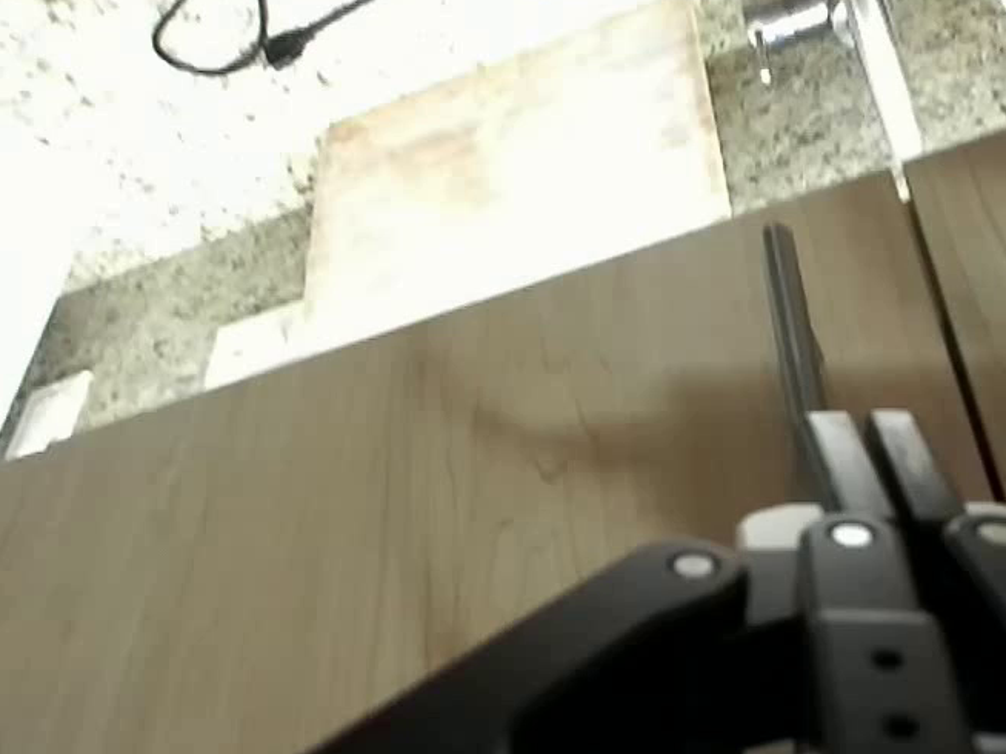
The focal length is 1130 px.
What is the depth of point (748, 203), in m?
0.897
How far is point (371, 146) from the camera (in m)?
1.066
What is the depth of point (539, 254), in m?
0.895
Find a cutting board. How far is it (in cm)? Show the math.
Position in the image: (542, 165)
Endpoints: (312, 236), (710, 103)
Span in the image = sqrt((710 - 312)^2 + (236 - 103)^2) = 420 px
Real span: about 37.9 cm
Depth = focal length * real span / span in the image = 1130 * 37.9 / 420 = 102.0 cm
